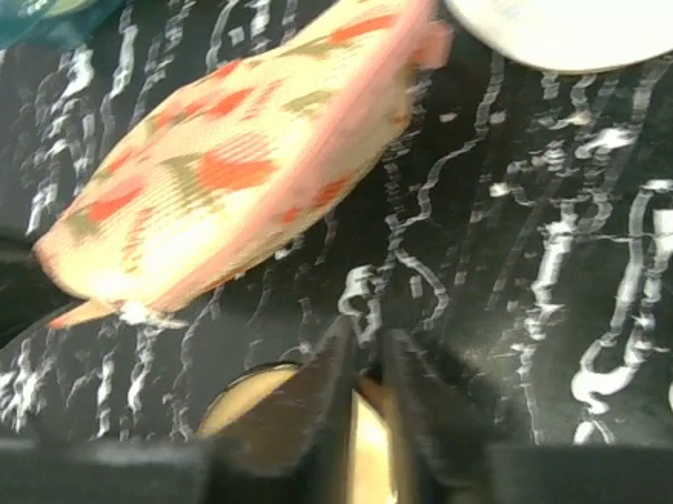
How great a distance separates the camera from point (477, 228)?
296 millimetres

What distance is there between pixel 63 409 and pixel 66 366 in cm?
3.2

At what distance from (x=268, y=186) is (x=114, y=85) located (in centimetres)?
35.2

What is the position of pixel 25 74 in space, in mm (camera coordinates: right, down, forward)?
(-265, -151, 530)

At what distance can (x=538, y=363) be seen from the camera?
0.274 m

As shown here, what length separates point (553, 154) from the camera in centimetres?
27.8

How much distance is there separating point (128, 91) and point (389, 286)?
263 mm

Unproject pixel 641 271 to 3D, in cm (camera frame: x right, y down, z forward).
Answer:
(13.3, 0.8, 25.3)

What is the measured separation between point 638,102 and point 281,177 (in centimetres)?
18.3

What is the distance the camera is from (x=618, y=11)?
26.2 cm

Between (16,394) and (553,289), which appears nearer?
(553,289)

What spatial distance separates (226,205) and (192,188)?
1.5cm

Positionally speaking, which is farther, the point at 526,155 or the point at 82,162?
the point at 82,162

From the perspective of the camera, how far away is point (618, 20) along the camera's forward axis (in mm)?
262

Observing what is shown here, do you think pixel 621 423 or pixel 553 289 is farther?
pixel 553 289

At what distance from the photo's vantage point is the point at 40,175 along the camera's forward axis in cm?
50.5

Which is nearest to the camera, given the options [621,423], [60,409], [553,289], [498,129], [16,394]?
[621,423]

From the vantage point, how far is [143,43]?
44.8 centimetres

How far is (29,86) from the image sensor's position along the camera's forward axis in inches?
20.63

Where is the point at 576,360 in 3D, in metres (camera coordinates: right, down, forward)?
(0.109, 0.049, 0.264)

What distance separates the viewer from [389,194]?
32.5cm

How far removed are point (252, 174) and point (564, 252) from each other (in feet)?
0.552

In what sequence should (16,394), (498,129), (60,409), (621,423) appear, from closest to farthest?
(621,423), (498,129), (60,409), (16,394)
